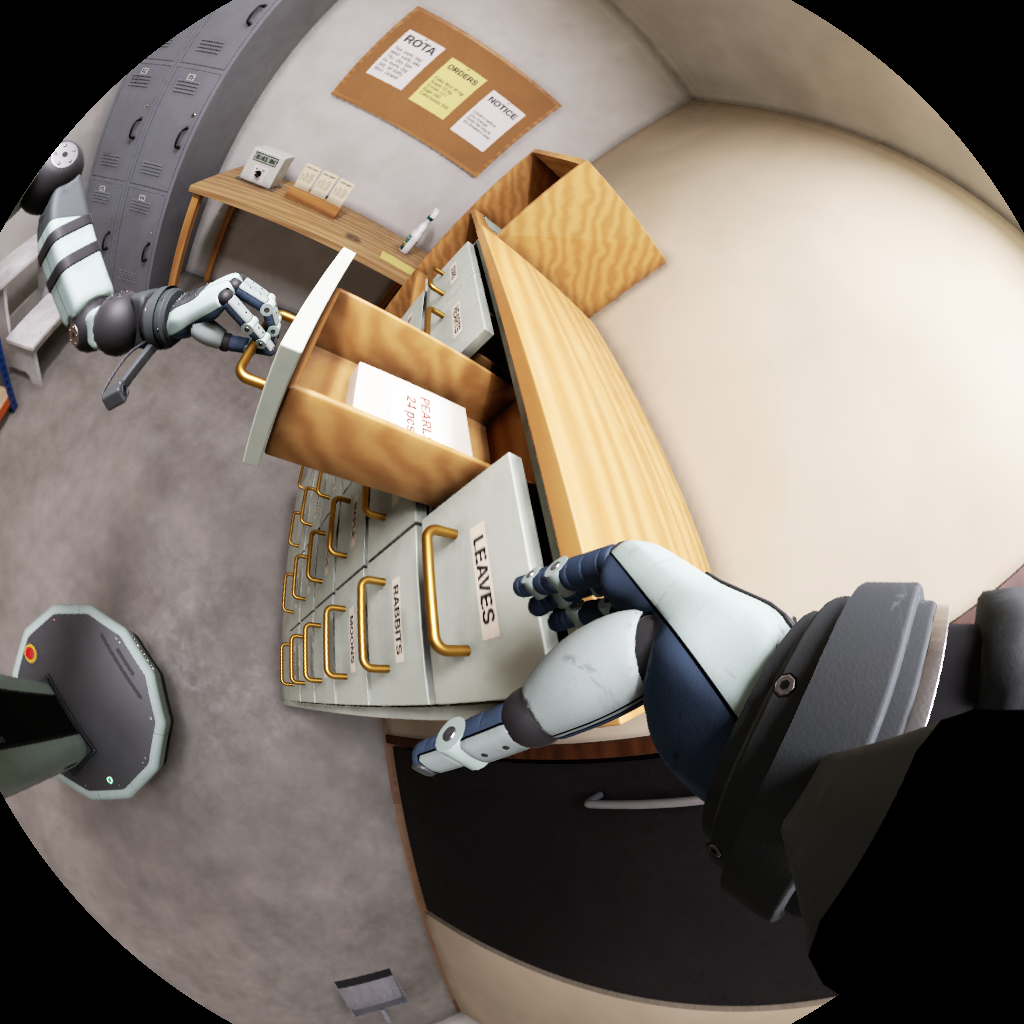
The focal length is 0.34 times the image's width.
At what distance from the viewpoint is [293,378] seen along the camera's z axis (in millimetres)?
216

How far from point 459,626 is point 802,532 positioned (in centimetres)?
51.8

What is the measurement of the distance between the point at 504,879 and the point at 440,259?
6.709 ft

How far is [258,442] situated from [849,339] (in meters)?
0.88

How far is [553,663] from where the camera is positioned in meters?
0.08

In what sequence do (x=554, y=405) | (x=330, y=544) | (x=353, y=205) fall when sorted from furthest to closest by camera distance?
(x=353, y=205), (x=330, y=544), (x=554, y=405)

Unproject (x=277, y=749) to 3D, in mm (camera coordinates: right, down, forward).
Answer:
(-772, 782, 787)

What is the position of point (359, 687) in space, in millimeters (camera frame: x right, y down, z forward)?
(-211, 243, 414)

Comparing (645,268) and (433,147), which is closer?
(645,268)

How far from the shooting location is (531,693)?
0.08 meters

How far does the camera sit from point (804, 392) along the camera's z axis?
1.449 feet

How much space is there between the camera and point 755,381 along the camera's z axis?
516 mm

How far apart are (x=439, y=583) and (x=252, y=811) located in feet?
3.91

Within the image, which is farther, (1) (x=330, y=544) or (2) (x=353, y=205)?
(2) (x=353, y=205)

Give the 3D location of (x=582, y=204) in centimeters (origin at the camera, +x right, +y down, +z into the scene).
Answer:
(16.0, -70.0, 57.3)

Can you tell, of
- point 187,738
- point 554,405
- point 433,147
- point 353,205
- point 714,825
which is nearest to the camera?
point 714,825

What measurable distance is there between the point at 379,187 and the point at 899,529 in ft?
7.27

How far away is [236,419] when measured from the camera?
1.17 metres

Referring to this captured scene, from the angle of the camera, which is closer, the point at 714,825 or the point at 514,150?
the point at 714,825

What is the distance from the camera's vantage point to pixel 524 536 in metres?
0.26

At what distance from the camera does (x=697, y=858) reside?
0.34 metres

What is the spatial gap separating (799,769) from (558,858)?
2.993ft

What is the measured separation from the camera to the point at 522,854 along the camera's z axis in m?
0.58
